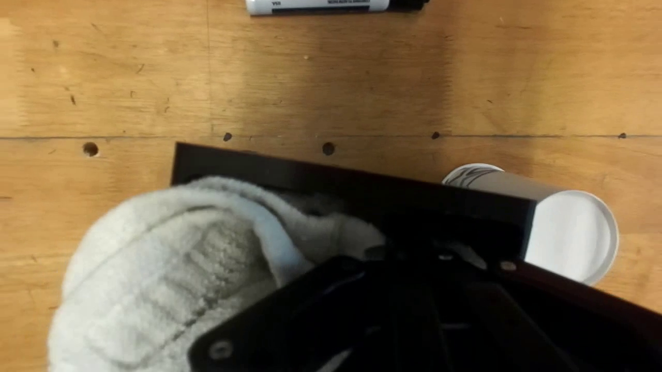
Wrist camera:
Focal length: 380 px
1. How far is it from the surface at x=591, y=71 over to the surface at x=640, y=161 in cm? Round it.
8
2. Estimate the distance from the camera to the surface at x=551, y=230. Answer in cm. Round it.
19
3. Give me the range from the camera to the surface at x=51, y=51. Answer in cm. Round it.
25
